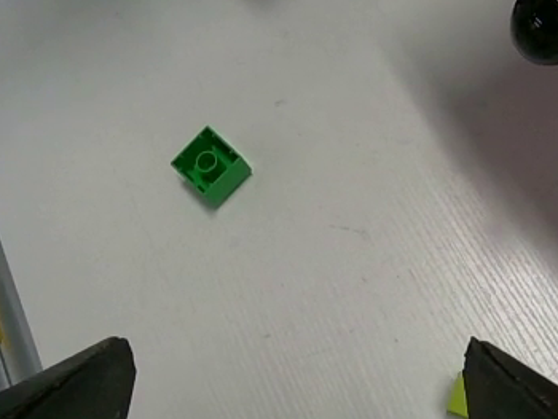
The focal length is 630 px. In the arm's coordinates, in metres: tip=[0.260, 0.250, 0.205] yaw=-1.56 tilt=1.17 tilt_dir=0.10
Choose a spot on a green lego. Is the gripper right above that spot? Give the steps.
Green lego: at (208, 163)
Spot straight below the gripper: (381, 412)
Error right in the picture ≈ -0.099 m
Error up in the picture ≈ 0.144 m
Picture right, in the arm's axes = (cos(yaw), sin(yaw)) = (cos(-1.56), sin(-1.56)) = (0.011, -1.000)
Picture up, in the arm's axes = (-sin(yaw), cos(yaw)) = (1.000, 0.011)
Move = error right × picture right + error up × picture up = -0.099 × (0.011, -1.000) + 0.144 × (1.000, 0.011) = (0.143, 0.101) m
Target = tip + move = (0.260, 0.250) + (0.143, 0.101) = (0.403, 0.351) m
Distance to move = √(0.143² + 0.101²) = 0.175 m
Lined up (within 0.02 m)? 0.175 ≥ 0.02, so no
